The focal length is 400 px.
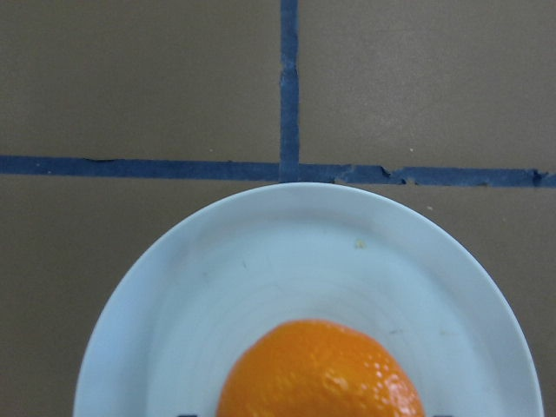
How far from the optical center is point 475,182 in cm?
20.4

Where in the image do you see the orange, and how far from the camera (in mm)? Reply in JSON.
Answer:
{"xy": [319, 368], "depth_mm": 156}

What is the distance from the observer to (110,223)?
197mm

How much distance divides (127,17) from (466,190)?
20.5 cm

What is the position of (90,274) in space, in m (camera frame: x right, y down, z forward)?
(-0.090, 0.032, 0.192)

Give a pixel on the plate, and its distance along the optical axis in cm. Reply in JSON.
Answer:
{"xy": [261, 260], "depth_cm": 19.0}

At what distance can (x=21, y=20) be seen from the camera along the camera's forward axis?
0.729ft

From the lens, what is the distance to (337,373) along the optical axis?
15.5 centimetres

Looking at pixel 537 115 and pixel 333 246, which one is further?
pixel 537 115

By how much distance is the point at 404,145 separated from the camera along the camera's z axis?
0.21 m

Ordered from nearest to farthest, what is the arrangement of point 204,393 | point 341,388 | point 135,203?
point 341,388 < point 204,393 < point 135,203

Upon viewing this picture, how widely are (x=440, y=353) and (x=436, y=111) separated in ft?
0.40

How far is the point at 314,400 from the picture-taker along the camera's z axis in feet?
0.49

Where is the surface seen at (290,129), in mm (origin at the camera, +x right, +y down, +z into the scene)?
(6, -40, 210)

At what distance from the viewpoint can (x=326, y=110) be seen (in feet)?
0.70

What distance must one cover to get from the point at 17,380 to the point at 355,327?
0.15 meters

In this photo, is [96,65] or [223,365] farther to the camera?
[96,65]

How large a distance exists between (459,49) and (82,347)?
0.24 metres

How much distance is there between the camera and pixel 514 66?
8.64 inches
